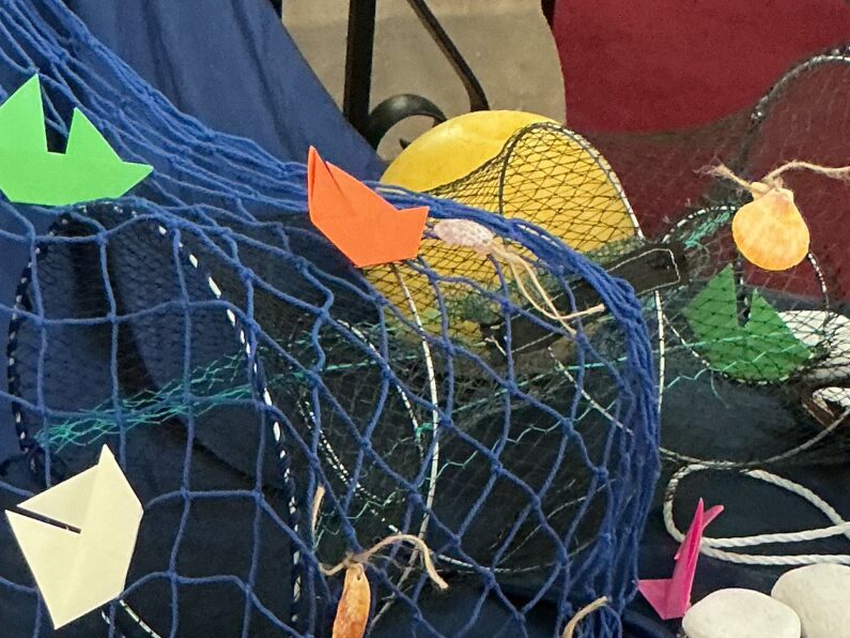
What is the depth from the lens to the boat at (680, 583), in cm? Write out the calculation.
Opposite edges: (723, 507), (648, 603)
Physical size across the line of sight ≈ 7.4 cm
Size in the image = √((723 - 648)² + (603 - 507)²) = 122 px
Focal length ≈ 2290 px
Depth = focal length · physical size / size in the image = 2290 · 7.4 / 122 = 138.9 cm
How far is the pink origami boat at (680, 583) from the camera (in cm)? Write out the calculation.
Opposite edges: (723, 507), (649, 605)
Physical size across the line of sight ≈ 7.4 cm
Size in the image = √((723 - 649)² + (605 - 507)²) = 123 px
Depth = focal length · physical size / size in the image = 2290 · 7.4 / 123 = 137.8 cm
